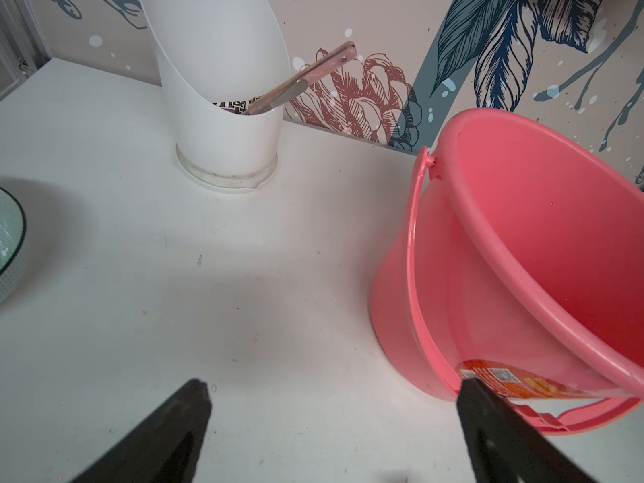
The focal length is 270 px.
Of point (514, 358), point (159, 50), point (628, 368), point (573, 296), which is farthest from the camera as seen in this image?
point (573, 296)

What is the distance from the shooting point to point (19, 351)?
0.203 metres

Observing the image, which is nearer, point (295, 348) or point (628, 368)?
point (628, 368)

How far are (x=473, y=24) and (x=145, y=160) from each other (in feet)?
1.579

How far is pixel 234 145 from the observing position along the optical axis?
0.880 ft

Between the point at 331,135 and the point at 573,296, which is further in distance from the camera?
the point at 331,135

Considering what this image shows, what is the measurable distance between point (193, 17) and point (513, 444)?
345mm

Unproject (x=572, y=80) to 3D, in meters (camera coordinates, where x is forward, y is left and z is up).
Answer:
(0.444, -0.437, 0.262)

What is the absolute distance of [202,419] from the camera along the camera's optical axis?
9.6 centimetres

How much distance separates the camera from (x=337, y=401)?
23.6 cm

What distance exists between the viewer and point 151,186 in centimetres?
30.2

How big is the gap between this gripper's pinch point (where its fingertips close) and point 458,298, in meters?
0.102

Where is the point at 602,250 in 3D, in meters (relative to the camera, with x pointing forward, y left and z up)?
(0.229, -0.250, -0.008)

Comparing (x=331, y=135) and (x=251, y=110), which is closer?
(x=251, y=110)

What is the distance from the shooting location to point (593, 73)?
43.6 cm

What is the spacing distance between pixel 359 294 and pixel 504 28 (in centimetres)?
43.3

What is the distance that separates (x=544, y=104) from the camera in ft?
1.557

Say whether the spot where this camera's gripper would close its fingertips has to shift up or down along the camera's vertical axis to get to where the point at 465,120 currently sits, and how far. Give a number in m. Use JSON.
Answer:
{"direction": "up", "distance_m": 0.131}

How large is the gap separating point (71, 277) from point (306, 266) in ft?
0.661

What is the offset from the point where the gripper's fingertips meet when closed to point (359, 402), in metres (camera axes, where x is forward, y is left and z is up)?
(0.144, -0.029, -0.084)

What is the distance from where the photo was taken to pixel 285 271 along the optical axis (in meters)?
0.289

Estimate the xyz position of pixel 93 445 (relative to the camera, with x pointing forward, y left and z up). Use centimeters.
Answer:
(18.7, 14.8, -12.5)

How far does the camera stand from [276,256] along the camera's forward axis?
11.68 inches

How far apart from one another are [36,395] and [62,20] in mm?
444

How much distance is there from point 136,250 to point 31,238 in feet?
0.257

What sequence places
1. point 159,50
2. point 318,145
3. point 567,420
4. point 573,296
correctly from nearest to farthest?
point 567,420 < point 159,50 < point 573,296 < point 318,145

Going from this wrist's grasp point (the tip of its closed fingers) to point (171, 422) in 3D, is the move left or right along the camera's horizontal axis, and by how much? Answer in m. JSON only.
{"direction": "left", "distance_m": 0.046}
